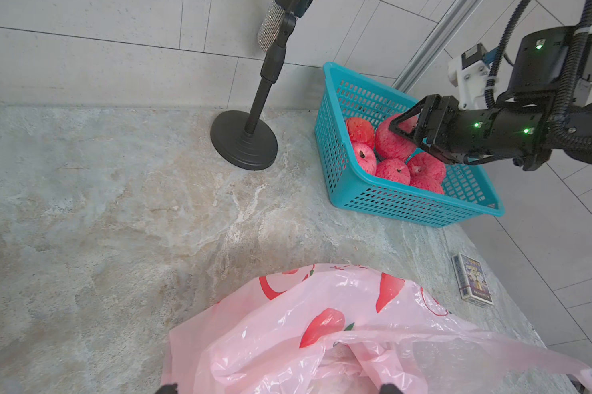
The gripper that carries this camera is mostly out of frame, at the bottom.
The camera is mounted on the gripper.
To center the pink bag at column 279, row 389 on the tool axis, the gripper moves 2 mm left and 117 mm down.
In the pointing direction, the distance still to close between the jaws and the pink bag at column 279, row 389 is 83 mm.
